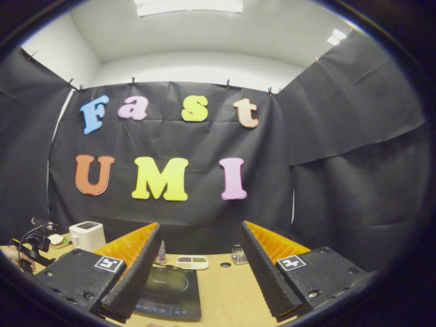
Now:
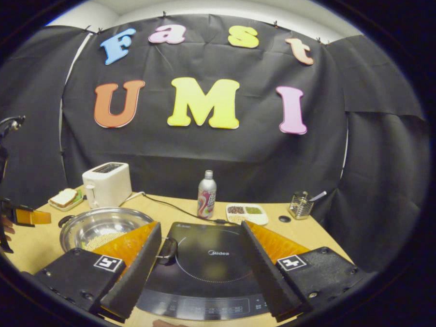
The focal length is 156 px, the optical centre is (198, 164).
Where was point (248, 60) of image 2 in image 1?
[197, 135]
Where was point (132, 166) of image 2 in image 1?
[106, 226]
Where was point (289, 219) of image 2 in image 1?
[230, 264]
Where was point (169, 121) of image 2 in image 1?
[133, 194]
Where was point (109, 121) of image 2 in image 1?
[87, 188]
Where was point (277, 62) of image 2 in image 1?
[222, 132]
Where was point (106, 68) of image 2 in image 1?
[84, 137]
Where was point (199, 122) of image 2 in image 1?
[156, 196]
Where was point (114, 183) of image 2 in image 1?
[93, 237]
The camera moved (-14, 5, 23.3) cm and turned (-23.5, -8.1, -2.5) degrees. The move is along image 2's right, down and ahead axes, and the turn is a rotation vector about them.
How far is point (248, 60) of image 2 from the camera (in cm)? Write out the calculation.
In image 1: (197, 135)
Lens distortion: too large to triangulate
Depth by eye ≈ 67.8 cm
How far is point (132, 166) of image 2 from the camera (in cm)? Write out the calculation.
In image 1: (106, 226)
Lens distortion: too large to triangulate
Depth by eye ≈ 80.8 cm
